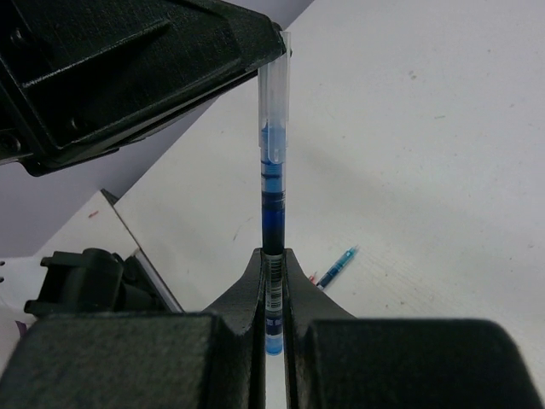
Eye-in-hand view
The point at [176, 224] is at a depth of 52.7 cm.
The point at [350, 101] lies at roughly 50.4 cm from the camera.
The distance from the camera to the point at [385, 249] is 37.3 cm.
The range from the camera to the point at [247, 242] is 45.4 cm.
Looking through the camera, the point at [369, 81] is about 50.6 cm away.
The point at [385, 249] lies at a distance from the point at [369, 81] of about 27.2 cm.
The distance from the camera to the point at [420, 275] is 34.5 cm.
